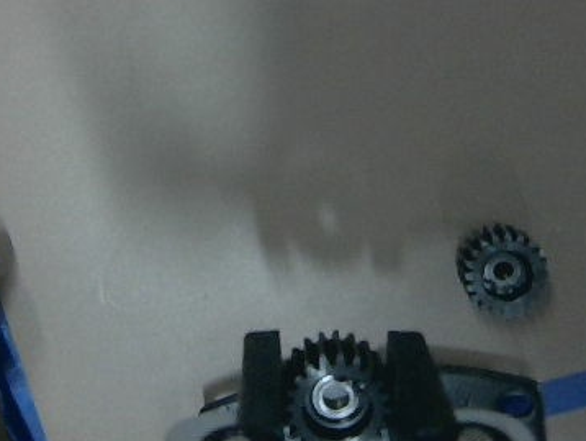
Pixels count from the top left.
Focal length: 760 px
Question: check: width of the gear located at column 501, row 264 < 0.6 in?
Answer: No.

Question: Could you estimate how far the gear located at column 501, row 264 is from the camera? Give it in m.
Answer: 0.199 m.

